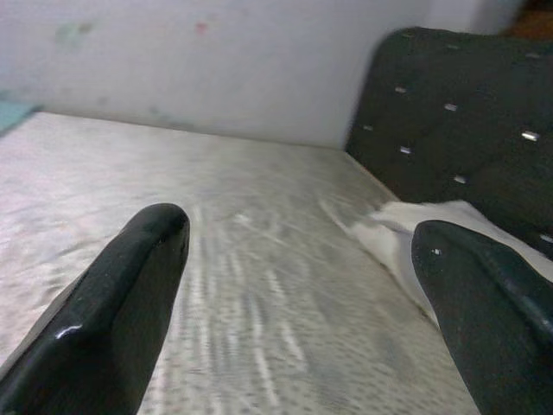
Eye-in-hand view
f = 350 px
Input: From this vantage point, how far off is point [45, 295]? (Unit: millimeters) No need to be exact.
Output: Around 546mm.
Input: I'd like to know which is nearer the camera: point [465, 209] or point [367, 290].
Output: Point [367, 290] is closer to the camera.
Input: Which has the larger depth value, point [146, 264] or point [310, 249]?
Output: That would be point [310, 249].
